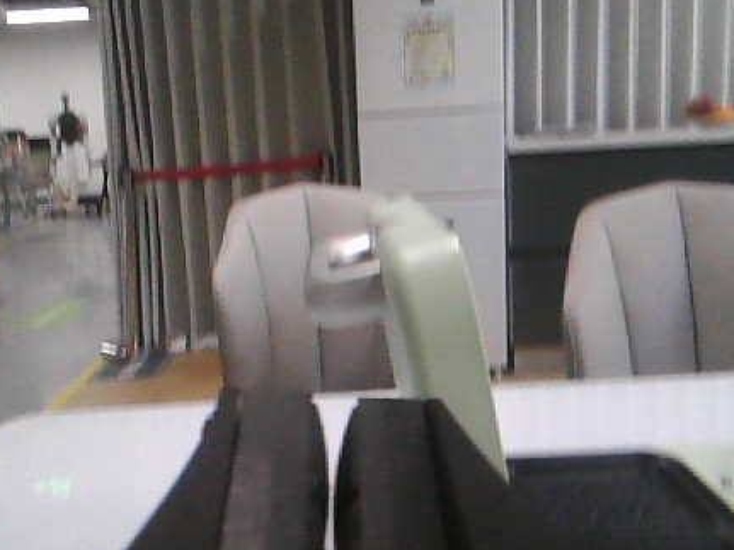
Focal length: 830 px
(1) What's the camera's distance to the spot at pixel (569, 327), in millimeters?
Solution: 1295 millimeters from the camera.
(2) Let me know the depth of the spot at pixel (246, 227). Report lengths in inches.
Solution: Roughly 66.5 inches.
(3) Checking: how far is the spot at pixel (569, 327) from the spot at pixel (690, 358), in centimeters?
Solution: 24.3 centimeters
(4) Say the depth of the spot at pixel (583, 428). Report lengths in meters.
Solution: I'd say 0.782 meters.
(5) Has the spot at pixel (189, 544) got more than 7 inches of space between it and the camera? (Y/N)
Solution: N
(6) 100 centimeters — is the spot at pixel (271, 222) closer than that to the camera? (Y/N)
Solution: N
